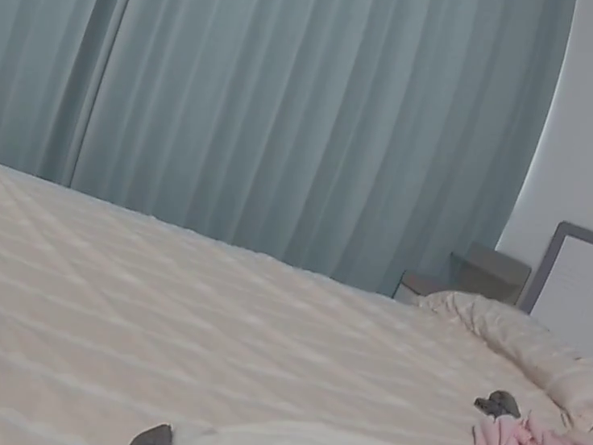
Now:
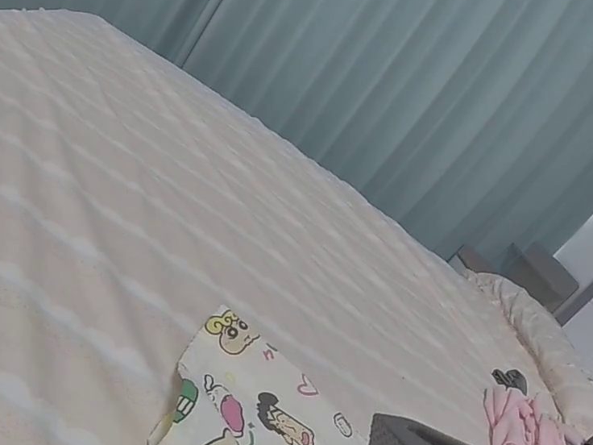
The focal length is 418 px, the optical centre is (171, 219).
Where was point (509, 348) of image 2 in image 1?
[483, 364]
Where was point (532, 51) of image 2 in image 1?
[407, 65]
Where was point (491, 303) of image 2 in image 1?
[450, 322]
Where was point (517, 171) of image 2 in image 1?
[431, 182]
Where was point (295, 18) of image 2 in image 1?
[169, 105]
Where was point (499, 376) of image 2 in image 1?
[482, 405]
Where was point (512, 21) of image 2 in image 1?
[378, 43]
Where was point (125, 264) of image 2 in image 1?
out of view
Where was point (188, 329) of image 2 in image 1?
out of view
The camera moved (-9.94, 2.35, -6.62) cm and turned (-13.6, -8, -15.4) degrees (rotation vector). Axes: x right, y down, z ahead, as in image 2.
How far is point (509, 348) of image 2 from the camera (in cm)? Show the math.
Match in image 1: (483, 364)
Lens distortion: too large to triangulate
Depth by eye ≈ 84.4 cm
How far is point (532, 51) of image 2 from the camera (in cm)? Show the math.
Match in image 1: (407, 65)
Lens distortion: too large to triangulate
Depth by eye ≈ 109.8 cm
